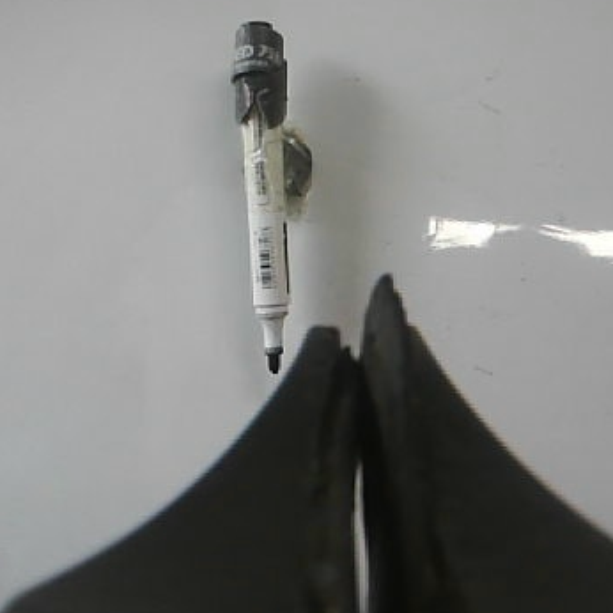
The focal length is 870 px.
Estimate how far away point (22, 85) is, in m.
0.366
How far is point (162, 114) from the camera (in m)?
0.364
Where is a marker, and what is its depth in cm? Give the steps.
Location: (261, 64)
Opposite edges: (258, 22), (263, 333)
Size in pixels = √((263 - 258)² + (333 - 22)²) = 311 px
True size ≈ 12.1 cm
Distance from the camera = focal length · true size / size in pixels = 870 · 12.1 / 311 = 33.8 cm
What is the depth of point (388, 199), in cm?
35.8
